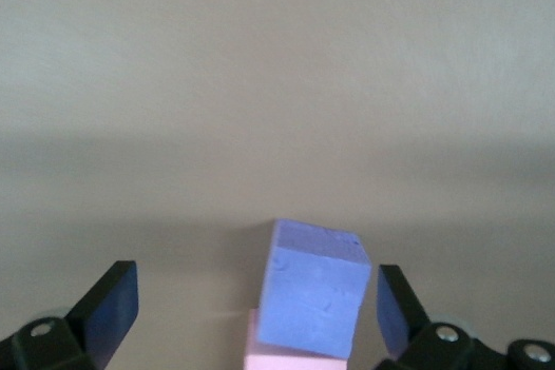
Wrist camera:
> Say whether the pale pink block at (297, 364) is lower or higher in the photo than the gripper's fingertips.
lower
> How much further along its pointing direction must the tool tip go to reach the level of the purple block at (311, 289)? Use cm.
7.1
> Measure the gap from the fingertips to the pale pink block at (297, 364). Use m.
0.114
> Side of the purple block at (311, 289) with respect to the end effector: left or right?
right
